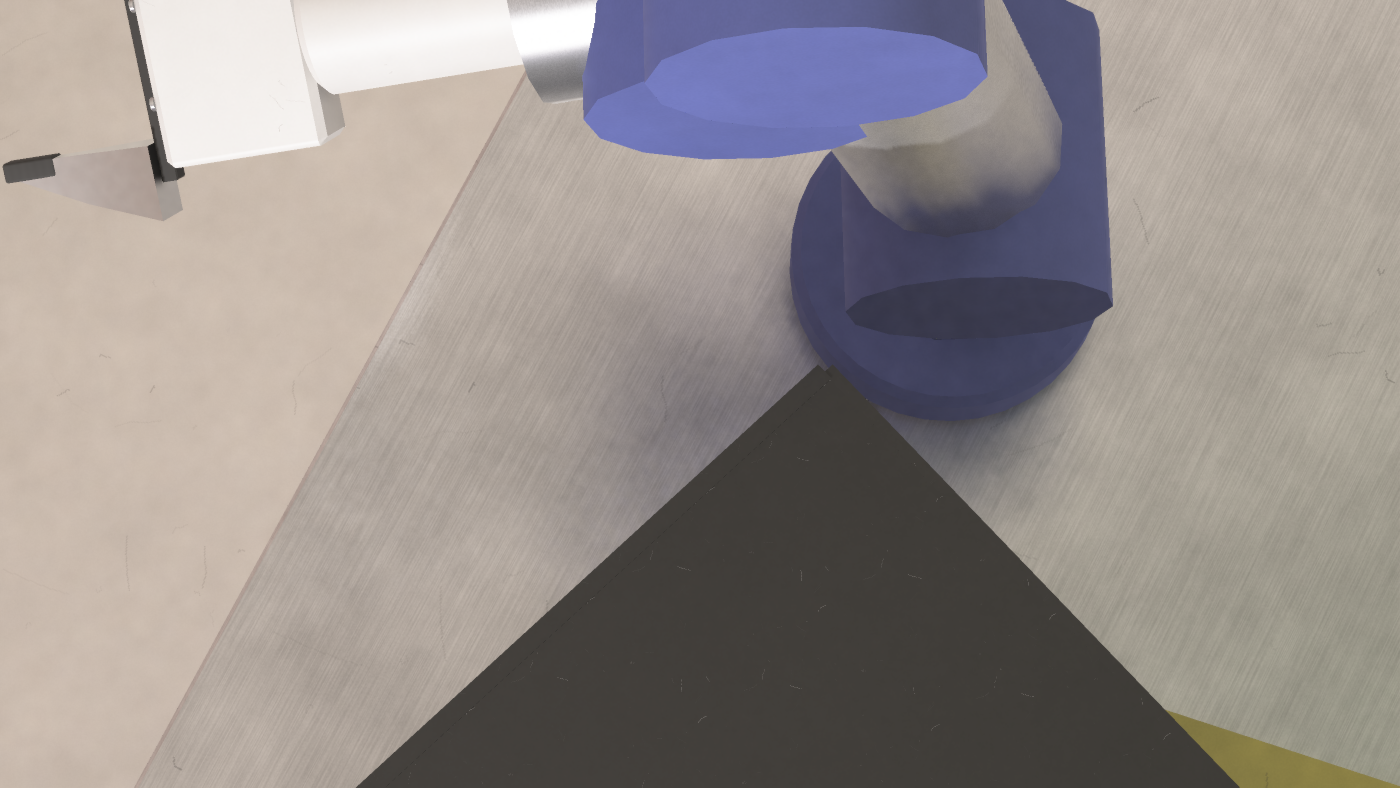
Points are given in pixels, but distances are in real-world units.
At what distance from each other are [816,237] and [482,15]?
1.161 ft

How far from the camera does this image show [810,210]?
148.4 centimetres

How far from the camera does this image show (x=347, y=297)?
2140mm

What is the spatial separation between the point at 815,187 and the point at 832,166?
0.038 feet

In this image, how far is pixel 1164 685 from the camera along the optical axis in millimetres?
1477

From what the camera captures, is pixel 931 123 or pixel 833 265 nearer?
pixel 931 123

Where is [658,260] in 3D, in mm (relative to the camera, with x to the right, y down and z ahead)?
(-18, -58, 1516)

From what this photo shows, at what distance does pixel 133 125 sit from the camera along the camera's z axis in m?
2.163

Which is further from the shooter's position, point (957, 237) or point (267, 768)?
point (267, 768)

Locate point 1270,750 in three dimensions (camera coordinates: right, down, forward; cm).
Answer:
(23.9, 14.9, 146.9)

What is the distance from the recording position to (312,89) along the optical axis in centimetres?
118.2

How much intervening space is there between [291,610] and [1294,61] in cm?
49.6

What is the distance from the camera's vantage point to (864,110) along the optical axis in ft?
3.558

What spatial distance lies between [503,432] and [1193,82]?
33.8 cm

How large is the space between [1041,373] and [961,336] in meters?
0.089

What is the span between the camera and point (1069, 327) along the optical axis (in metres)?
1.474

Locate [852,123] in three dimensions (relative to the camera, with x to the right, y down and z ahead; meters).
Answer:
(0.048, -0.085, 1.098)

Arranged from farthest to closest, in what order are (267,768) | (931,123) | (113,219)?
(113,219) > (267,768) > (931,123)

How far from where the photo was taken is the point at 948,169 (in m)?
1.219

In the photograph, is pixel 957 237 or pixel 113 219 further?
pixel 113 219

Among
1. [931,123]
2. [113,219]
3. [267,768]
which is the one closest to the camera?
[931,123]

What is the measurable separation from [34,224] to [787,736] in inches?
45.26

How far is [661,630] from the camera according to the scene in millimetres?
1114
